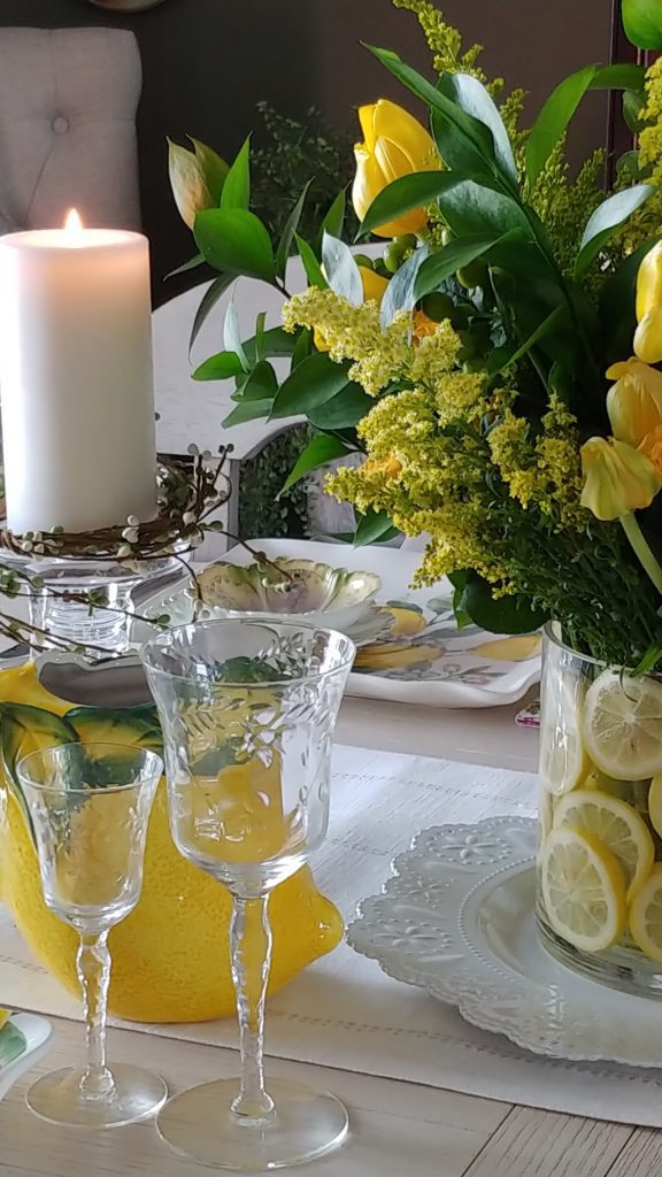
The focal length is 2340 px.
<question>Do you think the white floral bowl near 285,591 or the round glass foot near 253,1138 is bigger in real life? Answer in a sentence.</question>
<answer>Measured along its longest side, the larger of the white floral bowl near 285,591 and the round glass foot near 253,1138 is the white floral bowl.</answer>
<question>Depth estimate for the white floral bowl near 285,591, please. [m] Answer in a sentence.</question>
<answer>The camera's distance to the white floral bowl near 285,591 comes out to 1.45 meters.</answer>
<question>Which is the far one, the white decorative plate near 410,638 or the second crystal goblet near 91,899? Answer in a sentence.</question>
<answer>Of the white decorative plate near 410,638 and the second crystal goblet near 91,899, the camera is farther from the white decorative plate.</answer>
